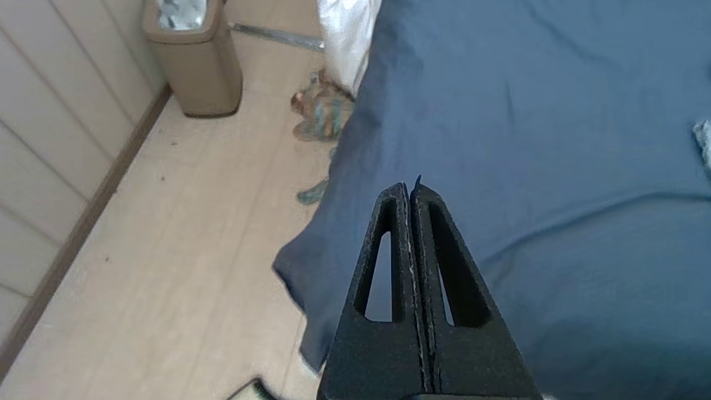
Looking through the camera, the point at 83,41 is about 108.1 centimetres away.
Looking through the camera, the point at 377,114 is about 53.3 centimetres away.
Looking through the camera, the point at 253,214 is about 127.6 centimetres away.
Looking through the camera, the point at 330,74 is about 127.4 centimetres away.
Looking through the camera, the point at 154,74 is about 137.9 centimetres away.
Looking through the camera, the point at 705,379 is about 40.6 centimetres away.
